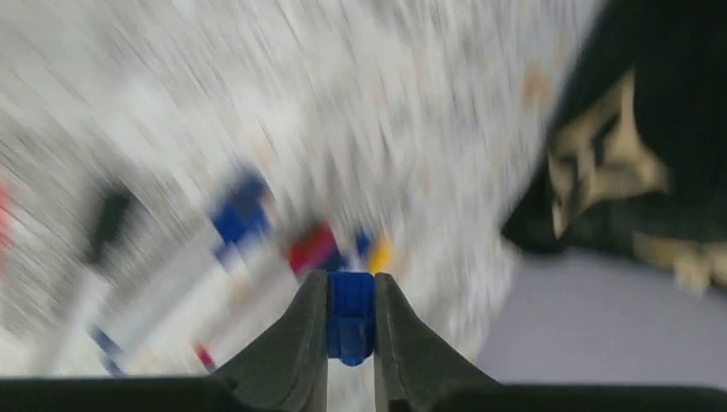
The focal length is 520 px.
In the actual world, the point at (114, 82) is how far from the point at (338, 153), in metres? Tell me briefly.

0.139 metres

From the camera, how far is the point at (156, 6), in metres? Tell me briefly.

Estimated at 0.191 metres.

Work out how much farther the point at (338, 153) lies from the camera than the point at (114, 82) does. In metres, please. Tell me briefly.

Just about 0.116 metres.

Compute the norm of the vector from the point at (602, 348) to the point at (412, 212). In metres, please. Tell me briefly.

Roughly 0.473 metres.

